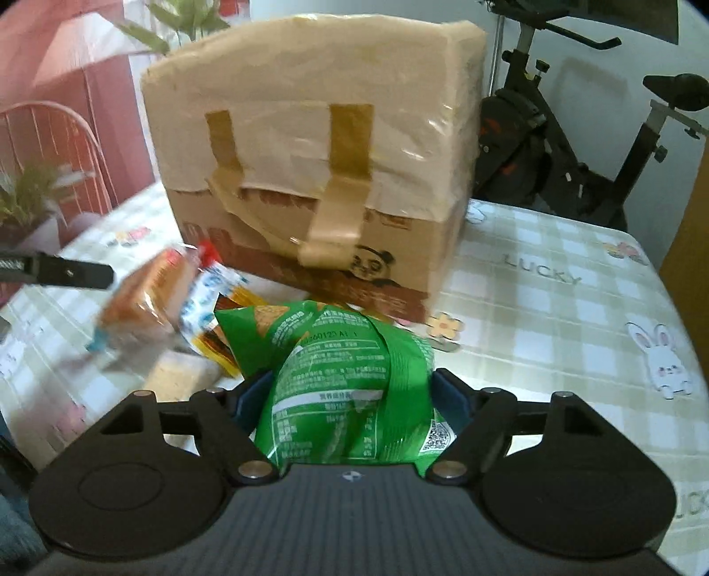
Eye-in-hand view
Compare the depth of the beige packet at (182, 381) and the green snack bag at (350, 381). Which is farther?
My answer is the beige packet.

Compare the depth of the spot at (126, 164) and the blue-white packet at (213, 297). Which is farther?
My answer is the spot at (126, 164).

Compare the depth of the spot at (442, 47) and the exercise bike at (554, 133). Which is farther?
My answer is the exercise bike at (554, 133).

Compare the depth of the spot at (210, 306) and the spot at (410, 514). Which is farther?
My answer is the spot at (210, 306).

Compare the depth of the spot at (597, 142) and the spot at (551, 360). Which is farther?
My answer is the spot at (597, 142).

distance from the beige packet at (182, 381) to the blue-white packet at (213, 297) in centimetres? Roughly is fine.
Best guess: 8 cm.

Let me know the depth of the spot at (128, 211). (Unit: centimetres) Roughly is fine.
I'd estimate 50 cm.

